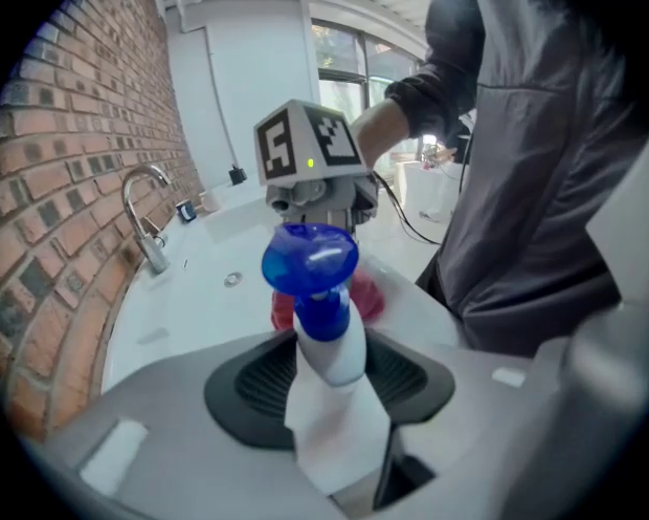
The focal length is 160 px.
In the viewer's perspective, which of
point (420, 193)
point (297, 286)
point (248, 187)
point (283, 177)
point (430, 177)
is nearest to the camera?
point (297, 286)

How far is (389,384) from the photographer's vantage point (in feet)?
0.218

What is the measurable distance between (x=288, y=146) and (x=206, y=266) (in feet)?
1.784

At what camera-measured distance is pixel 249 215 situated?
654mm

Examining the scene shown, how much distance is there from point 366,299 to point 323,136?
0.170 m

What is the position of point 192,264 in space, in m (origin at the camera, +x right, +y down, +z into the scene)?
(-0.388, 0.015, 0.385)

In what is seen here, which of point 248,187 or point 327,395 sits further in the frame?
point 248,187

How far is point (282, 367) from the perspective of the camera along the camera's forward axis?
7.3cm

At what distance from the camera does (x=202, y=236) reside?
539 millimetres

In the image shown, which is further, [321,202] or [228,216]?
[228,216]

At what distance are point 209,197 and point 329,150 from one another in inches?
29.34

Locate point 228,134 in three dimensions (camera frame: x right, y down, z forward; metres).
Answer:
(-0.894, -1.161, 1.102)

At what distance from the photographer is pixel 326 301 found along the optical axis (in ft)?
0.242

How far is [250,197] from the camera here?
69.6cm

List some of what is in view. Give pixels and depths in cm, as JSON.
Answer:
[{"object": "cloth", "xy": [364, 296], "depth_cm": 18.5}, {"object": "white soap dispenser", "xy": [331, 354], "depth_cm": 8.8}]

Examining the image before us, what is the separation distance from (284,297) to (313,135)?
0.137 meters

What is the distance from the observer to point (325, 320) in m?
0.078

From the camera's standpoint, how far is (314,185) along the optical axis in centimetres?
12.8
